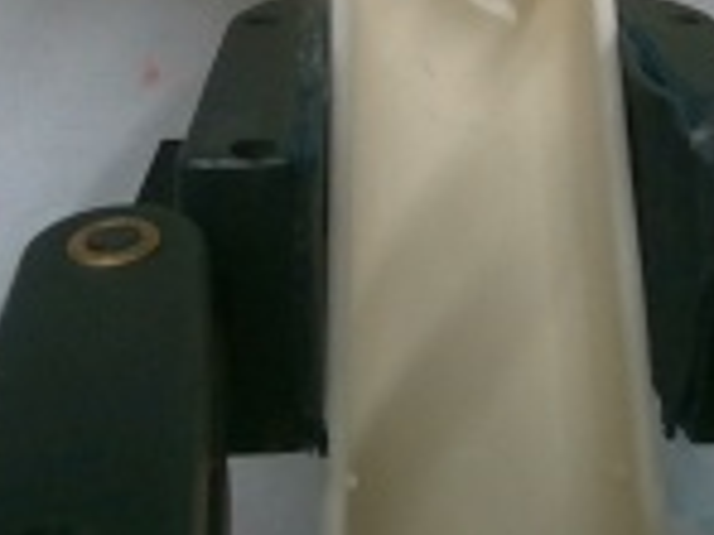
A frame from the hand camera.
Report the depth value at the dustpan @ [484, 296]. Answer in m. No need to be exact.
0.10 m.

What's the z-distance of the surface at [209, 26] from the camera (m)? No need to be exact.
0.12 m.

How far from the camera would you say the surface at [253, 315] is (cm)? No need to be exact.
8 cm.

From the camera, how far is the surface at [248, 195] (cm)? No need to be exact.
7 cm.

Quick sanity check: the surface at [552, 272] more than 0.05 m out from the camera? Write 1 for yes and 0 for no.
1

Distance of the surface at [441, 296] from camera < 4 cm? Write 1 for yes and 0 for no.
0

